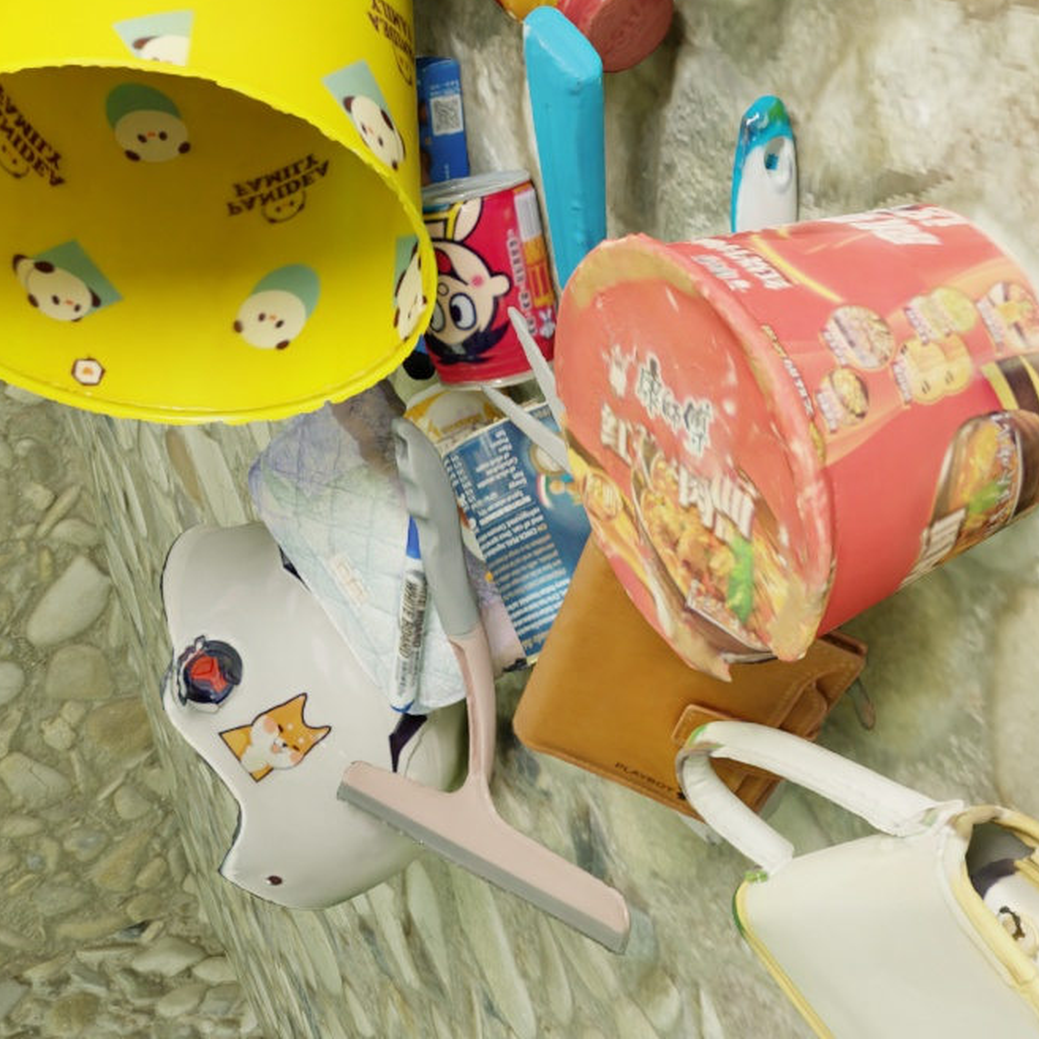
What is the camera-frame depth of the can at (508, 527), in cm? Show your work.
Edge pixels: (448, 448), (540, 652)
True size across the line of sight ≈ 10.7 cm
Apparent size = √((540 − 448)² + (652 − 448)²) = 224 px
Focal length ≈ 1450 px
Depth = focal length × true size ÷ apparent size = 1450 × 10.7 ÷ 224 = 69.3 cm
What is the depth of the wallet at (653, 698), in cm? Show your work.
Edge pixels: (552, 623), (817, 735)
True size across the line of sight ≈ 11.0 cm
Apparent size = √((817 − 552)² + (735 − 623)²) = 288 px
Depth = focal length × true size ÷ apparent size = 1450 × 11.0 ÷ 288 = 55.4 cm
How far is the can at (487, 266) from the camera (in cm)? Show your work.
Edge pixels: (488, 173), (487, 384)
True size across the line of sight ≈ 10.1 cm
Apparent size = √((488 − 487)² + (384 − 173)²) = 211 px
Depth = focal length × true size ÷ apparent size = 1450 × 10.1 ÷ 211 = 69.4 cm
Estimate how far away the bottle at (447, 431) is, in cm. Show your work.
Edge pixels: (409, 399), (485, 559)
True size across the line of sight ≈ 9.5 cm
Apparent size = √((485 − 409)² + (559 − 399)²) = 177 px
Depth = focal length × true size ÷ apparent size = 1450 × 9.5 ÷ 177 = 77.8 cm
